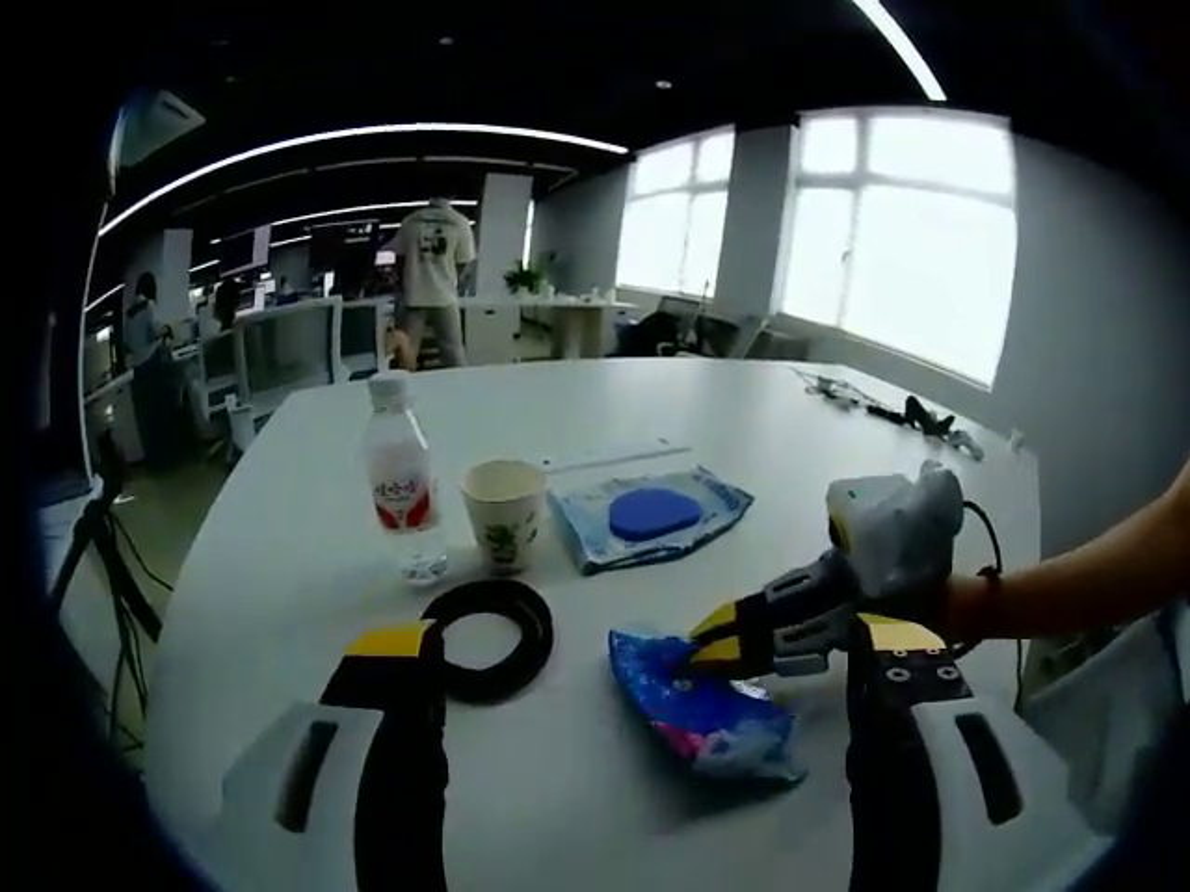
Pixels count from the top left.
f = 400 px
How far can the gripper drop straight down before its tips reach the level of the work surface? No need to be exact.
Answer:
14 centimeters
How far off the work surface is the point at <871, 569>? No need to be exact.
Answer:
13 centimeters
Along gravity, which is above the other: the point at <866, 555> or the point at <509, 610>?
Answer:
The point at <866, 555>
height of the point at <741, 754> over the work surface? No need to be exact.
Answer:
5 centimeters
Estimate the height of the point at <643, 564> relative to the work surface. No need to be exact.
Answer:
0 centimeters
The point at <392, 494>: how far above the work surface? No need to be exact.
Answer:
9 centimeters
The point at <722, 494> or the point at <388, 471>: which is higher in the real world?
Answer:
The point at <388, 471>
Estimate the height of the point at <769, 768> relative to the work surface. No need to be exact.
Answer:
4 centimeters
